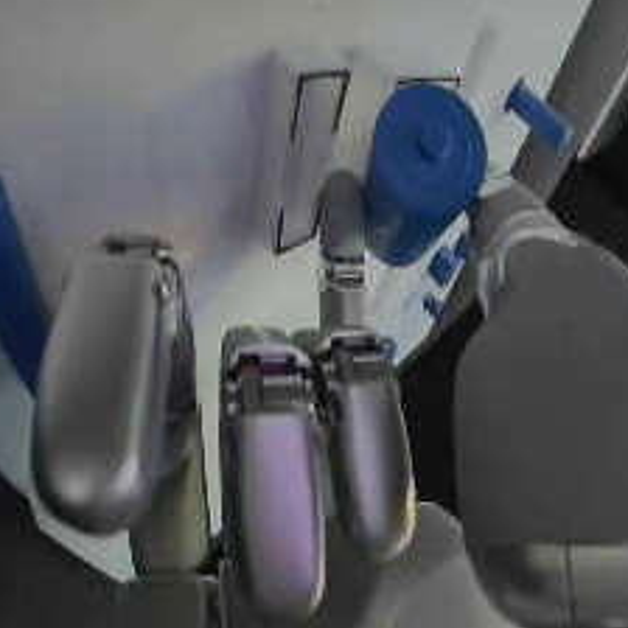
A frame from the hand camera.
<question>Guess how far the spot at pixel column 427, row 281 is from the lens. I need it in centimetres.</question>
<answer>31 cm.</answer>
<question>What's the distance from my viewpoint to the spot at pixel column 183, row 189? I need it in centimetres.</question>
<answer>11 cm.</answer>
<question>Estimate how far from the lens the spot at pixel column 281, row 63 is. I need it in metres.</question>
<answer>0.10 m.</answer>
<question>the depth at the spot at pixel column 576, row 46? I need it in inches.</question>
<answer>9 in.</answer>
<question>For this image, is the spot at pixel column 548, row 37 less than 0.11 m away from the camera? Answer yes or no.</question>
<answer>No.</answer>
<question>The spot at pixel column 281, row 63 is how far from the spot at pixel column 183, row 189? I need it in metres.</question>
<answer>0.04 m.</answer>
